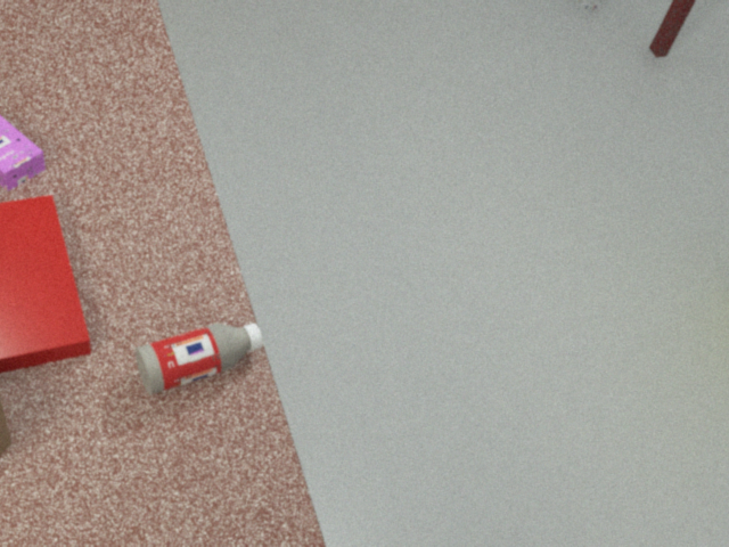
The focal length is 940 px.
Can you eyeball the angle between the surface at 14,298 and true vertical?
90°
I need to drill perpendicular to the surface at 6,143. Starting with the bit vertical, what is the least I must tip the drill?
0°
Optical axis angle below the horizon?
50°
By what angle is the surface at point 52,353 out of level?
89°
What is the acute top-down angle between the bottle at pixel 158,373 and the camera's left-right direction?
27°
